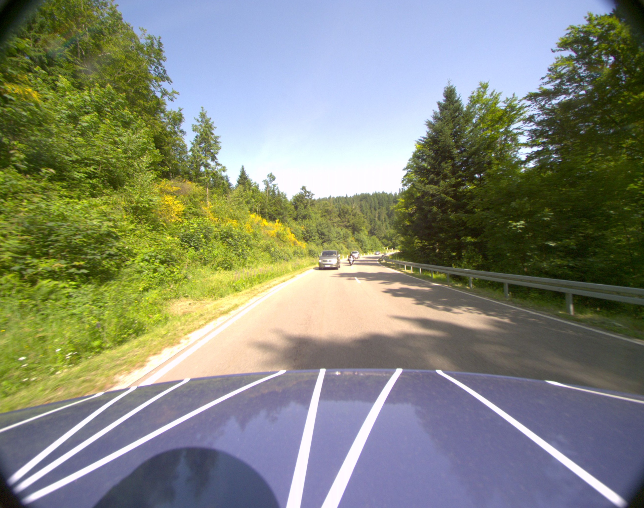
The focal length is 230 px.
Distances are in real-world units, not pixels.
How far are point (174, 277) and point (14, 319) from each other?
190 inches

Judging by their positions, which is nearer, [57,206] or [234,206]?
[57,206]

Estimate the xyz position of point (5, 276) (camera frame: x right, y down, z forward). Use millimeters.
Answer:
(-7456, 464, 5300)

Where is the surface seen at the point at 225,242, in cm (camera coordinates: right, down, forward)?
(-792, -116, 1839)

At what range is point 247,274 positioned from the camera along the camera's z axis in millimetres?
13173

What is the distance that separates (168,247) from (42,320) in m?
6.50

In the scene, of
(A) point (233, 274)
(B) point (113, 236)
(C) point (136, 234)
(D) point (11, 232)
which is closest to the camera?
(D) point (11, 232)

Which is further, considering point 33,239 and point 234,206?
point 234,206

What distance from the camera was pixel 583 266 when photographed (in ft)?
25.6

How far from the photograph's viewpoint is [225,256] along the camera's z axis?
1426cm

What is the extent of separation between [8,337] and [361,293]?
903cm

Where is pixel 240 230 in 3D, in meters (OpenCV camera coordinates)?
(-7.77, -2.42, 21.20)

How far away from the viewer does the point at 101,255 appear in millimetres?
7501

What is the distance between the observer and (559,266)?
777 cm

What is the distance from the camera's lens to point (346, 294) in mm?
9348

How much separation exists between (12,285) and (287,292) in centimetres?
743

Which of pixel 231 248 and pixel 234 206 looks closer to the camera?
pixel 231 248

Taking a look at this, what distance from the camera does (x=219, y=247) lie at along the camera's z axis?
17.5 m

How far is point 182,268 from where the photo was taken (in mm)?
10674

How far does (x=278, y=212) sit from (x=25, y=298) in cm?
6941

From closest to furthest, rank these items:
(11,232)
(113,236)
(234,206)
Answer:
1. (11,232)
2. (113,236)
3. (234,206)

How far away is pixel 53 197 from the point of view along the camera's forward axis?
7298 millimetres

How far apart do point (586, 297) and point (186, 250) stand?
617 inches
